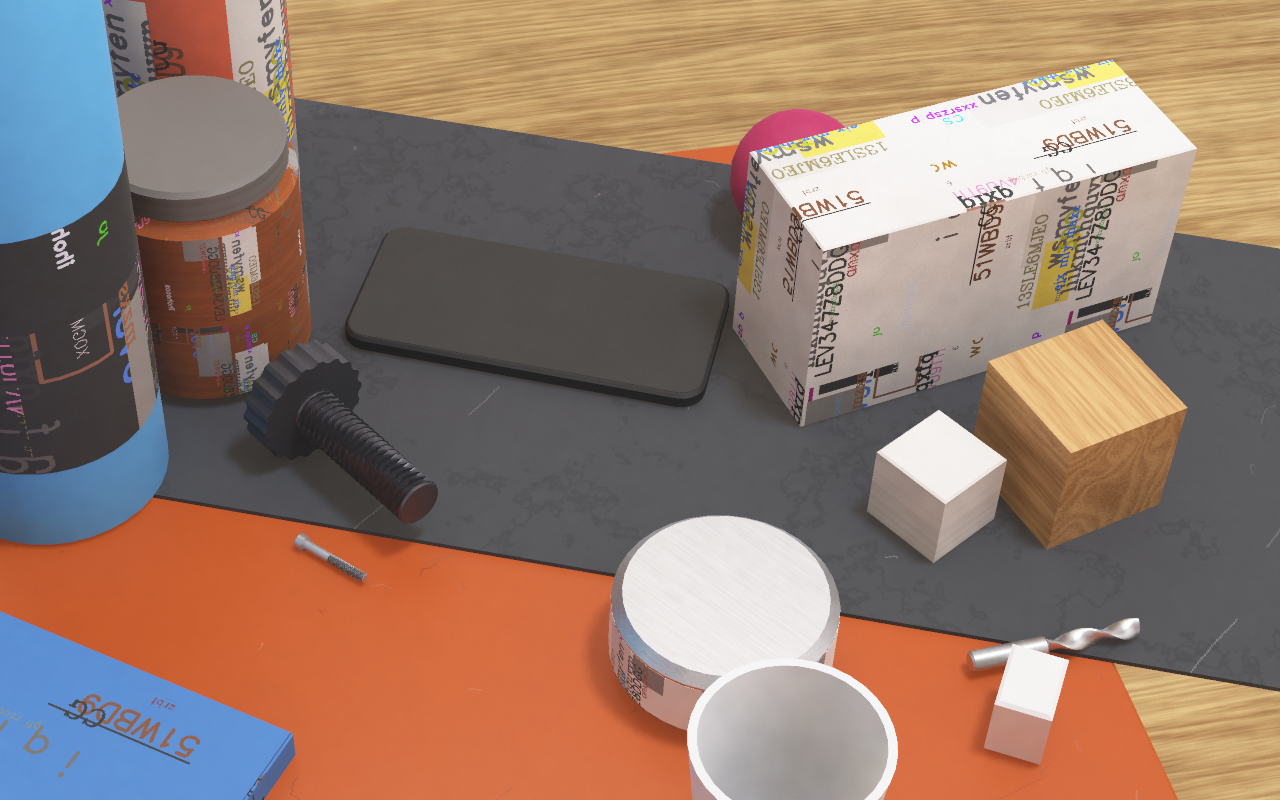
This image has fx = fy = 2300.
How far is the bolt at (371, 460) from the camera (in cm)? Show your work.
True size ≈ 8.8 cm
Edges: (264, 367), (429, 511)
Size in pixels = √((429 - 264)² + (511 - 367)²) = 219 px
Depth = focal length × true size / size in pixels = 2300 × 8.8 / 219 = 92.4 cm
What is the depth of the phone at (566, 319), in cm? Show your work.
True size ≈ 15.7 cm
Edges: (363, 283), (717, 347)
Size in pixels = √((717 - 363)² + (347 - 283)²) = 360 px
Depth = focal length × true size / size in pixels = 2300 × 15.7 / 360 = 100.3 cm
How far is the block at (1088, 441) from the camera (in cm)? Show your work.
True size ≈ 7.8 cm
Edges: (1047, 340), (1120, 519)
Size in pixels = √((1120 - 1047)² + (519 - 340)²) = 193 px
Depth = focal length × true size / size in pixels = 2300 × 7.8 / 193 = 93.0 cm
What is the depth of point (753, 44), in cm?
223.6
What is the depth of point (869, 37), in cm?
225.2
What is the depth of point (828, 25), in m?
2.26
